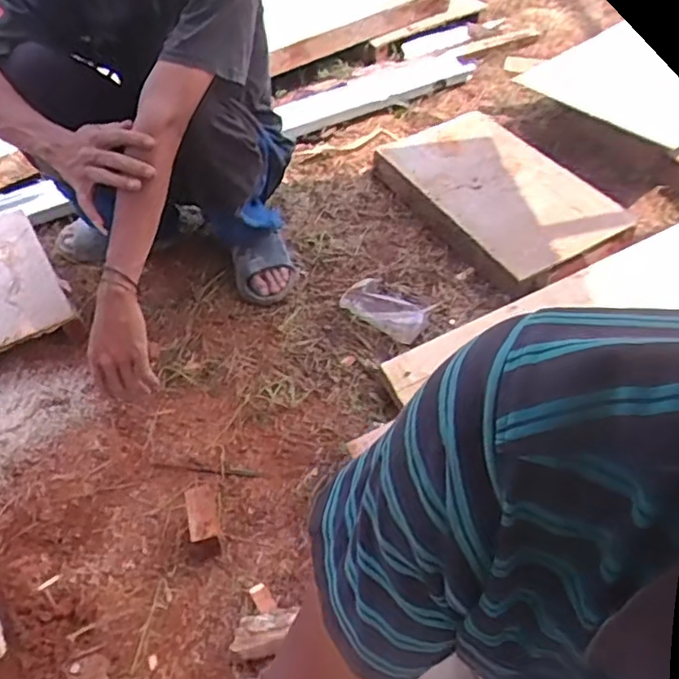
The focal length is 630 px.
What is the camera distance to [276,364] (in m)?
1.13

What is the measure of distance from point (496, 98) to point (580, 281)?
2.459 ft

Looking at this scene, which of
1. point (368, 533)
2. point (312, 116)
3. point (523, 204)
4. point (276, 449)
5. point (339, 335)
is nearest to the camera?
point (368, 533)

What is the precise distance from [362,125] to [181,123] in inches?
35.78

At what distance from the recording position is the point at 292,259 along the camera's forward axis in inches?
50.24

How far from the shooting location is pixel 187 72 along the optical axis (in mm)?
792

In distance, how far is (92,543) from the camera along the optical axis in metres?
0.90

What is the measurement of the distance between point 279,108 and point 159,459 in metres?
0.99

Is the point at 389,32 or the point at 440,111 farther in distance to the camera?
the point at 389,32

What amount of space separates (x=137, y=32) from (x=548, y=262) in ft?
2.75

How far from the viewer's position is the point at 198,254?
1.31 m

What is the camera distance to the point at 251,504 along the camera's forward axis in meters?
0.95

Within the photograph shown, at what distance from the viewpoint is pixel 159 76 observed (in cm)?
81.0

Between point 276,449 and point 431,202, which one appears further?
point 431,202

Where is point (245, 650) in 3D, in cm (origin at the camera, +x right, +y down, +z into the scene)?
(-11.8, 39.0, 78.7)

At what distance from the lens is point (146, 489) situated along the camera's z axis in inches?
37.94

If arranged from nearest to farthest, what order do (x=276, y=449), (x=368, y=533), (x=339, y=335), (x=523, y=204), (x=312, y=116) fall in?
(x=368, y=533)
(x=276, y=449)
(x=339, y=335)
(x=523, y=204)
(x=312, y=116)

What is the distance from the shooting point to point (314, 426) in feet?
3.42

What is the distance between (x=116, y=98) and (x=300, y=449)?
701 mm

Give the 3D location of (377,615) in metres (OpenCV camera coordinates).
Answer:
(0.019, 0.139, 0.317)

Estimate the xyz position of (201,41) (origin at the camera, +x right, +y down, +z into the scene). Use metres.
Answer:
(-0.180, -0.389, 0.822)

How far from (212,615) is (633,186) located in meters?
1.22

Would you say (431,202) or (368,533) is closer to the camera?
(368,533)
